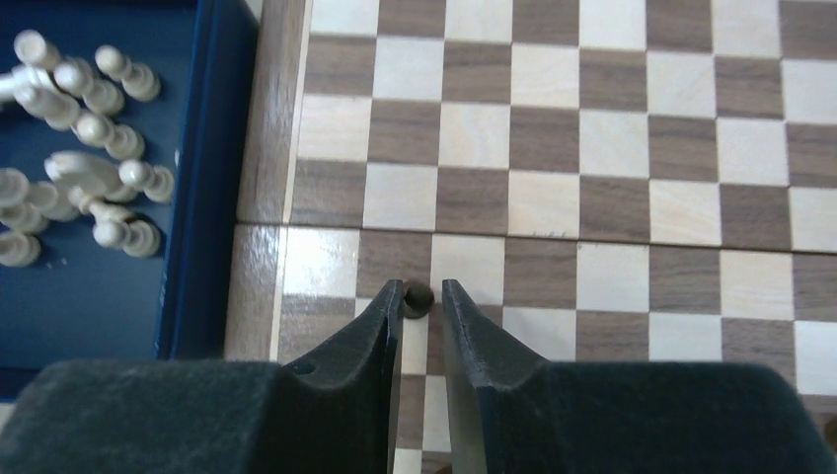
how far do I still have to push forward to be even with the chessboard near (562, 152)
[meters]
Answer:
0.066 meters
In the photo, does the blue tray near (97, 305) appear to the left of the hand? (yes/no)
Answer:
yes
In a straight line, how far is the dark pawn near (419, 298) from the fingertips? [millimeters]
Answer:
28 millimeters
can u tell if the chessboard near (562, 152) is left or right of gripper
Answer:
right
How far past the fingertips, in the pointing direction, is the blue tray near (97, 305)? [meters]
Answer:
0.021 meters
